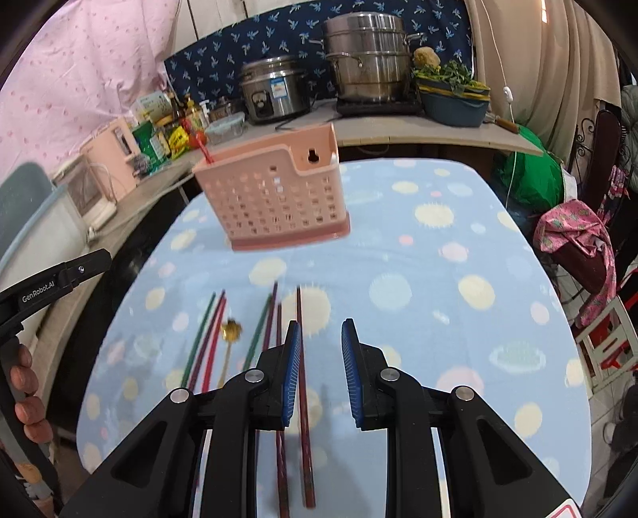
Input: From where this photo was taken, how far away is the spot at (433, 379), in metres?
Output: 0.191 metres.
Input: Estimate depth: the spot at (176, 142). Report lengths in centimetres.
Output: 81.0 centimetres.
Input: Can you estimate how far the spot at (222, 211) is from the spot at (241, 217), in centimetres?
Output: 3.1 centimetres.
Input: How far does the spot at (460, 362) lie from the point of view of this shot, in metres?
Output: 0.194 metres.
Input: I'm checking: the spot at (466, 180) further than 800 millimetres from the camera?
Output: No.
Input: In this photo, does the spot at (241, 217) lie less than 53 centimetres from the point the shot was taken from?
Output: Yes.
